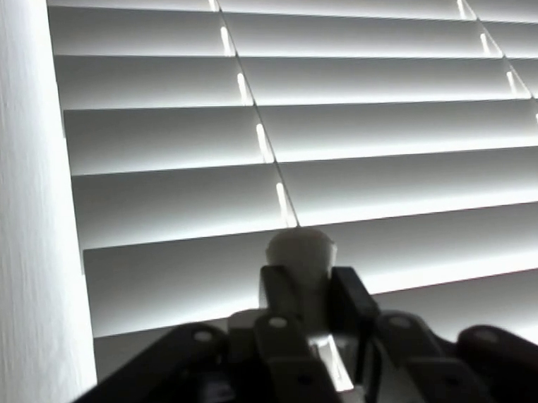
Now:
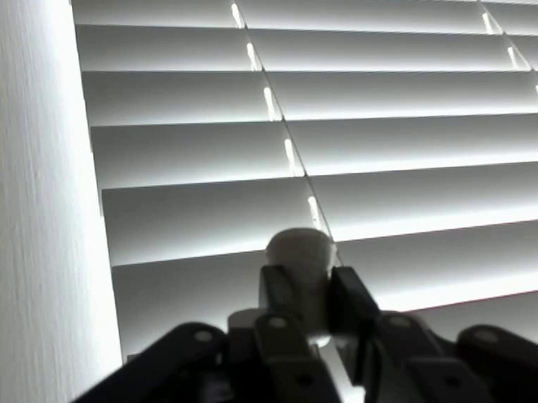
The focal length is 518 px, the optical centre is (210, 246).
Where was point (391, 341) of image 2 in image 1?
on the gripper
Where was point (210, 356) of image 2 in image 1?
on the gripper
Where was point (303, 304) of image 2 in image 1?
on the gripper
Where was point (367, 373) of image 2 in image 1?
on the gripper
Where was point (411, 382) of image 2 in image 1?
on the gripper
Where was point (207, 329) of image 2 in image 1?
on the gripper
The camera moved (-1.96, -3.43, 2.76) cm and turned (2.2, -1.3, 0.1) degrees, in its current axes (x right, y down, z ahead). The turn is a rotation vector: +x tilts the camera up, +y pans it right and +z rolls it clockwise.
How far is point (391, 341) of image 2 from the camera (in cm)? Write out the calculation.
In image 1: it moves with the camera, so can't triangulate
Depth ~ 11.9 cm
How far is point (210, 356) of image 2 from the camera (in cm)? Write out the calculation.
In image 1: it moves with the camera, so can't triangulate
Depth ~ 11.2 cm
